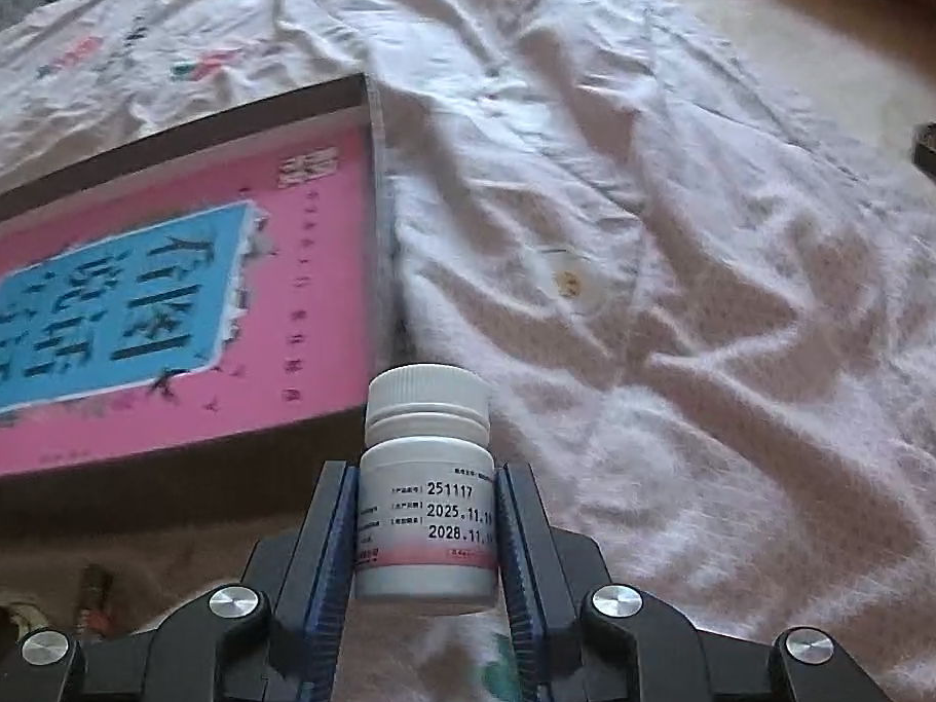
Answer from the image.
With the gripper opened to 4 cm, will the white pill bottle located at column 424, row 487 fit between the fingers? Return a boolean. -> True
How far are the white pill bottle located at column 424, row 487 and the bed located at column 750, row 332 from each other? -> ~13.5 cm.
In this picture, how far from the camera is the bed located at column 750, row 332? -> ~18.7 cm.
